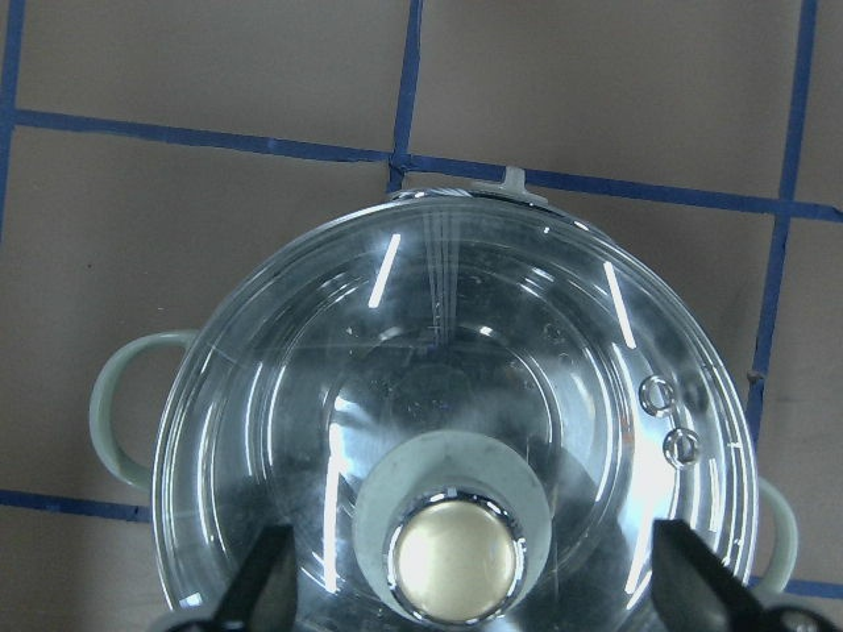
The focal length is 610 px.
<question>In this image, is the knob at column 455, row 560 less than 2 inches from the tips of the fingers?</question>
<answer>Yes</answer>
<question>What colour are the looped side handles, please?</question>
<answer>The side handles are a pale grey-green.</answer>
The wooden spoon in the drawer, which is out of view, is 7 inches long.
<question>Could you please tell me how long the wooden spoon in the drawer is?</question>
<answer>7 inches</answer>
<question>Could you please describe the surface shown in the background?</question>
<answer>It is a flat brownish-grey surface marked with a grid of blue lines.</answer>
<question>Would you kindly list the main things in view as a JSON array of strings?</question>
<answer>["clear lid", "round knob", "pot with side handles", "blue grid lines", "gripper fingers"]</answer>
